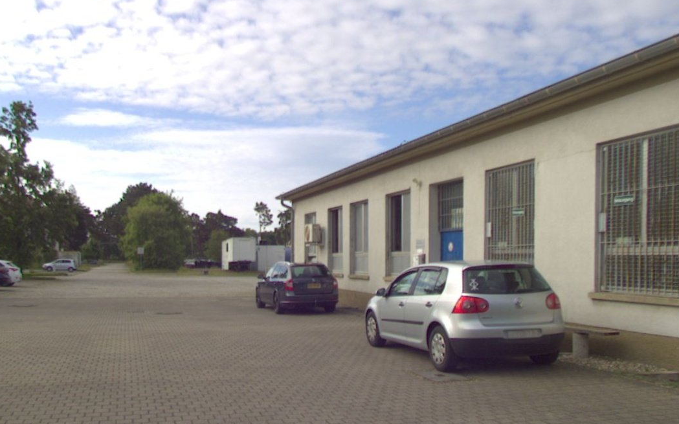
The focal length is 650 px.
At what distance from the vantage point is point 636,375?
8.62m

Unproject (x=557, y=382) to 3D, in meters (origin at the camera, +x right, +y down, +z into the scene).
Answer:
(2.63, 2.04, 8.10)

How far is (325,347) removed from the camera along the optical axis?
11552 millimetres

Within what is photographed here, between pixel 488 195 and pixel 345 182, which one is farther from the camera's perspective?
pixel 345 182

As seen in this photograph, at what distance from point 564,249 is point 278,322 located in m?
7.92

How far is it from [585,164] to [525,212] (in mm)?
1719

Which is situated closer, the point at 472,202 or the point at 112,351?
the point at 112,351

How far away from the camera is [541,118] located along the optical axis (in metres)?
11.9

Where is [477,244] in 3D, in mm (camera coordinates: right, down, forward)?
(2781, 661, 13667)

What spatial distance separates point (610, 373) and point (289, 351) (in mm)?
4854

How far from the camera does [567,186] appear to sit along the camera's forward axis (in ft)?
36.4

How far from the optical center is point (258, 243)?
247ft

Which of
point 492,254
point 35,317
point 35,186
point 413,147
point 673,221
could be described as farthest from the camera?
point 35,186

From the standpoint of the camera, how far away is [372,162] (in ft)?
57.6

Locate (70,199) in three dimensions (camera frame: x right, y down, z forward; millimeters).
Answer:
(-21696, -1002, 50199)

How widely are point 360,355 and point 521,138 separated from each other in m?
4.93

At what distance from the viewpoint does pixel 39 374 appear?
832 centimetres

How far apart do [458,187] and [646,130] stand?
7.03m

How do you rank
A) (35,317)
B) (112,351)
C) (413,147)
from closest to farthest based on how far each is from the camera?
(112,351), (413,147), (35,317)

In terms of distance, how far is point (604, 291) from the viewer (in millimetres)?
10276

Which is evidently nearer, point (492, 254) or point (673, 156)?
point (673, 156)

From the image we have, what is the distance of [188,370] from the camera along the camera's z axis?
350 inches

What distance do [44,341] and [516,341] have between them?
8430 millimetres
